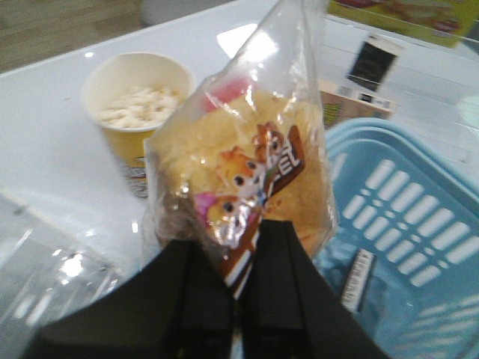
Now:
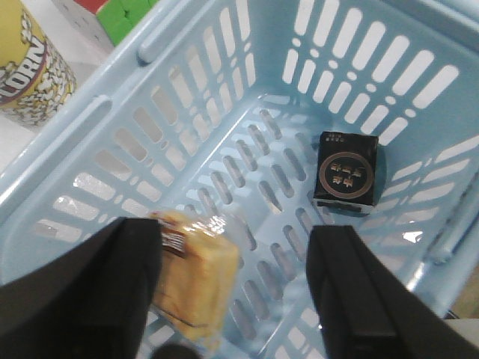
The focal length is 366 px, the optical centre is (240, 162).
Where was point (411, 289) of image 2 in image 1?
out of view
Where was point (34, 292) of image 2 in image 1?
on the gripper
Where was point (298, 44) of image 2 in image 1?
[369, 194]
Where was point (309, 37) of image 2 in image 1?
[380, 191]
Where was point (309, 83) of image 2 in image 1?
[369, 223]
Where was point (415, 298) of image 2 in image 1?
on the gripper
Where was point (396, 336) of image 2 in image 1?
on the gripper
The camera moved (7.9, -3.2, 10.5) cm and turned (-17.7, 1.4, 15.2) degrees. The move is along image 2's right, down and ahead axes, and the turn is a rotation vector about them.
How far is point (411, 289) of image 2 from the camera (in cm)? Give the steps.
Match in image 1: out of view, so can't triangulate
Depth ≈ 19.1 cm
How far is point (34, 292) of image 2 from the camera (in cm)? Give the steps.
Match in image 1: it moves with the camera, so can't triangulate
Depth ≈ 7.2 cm
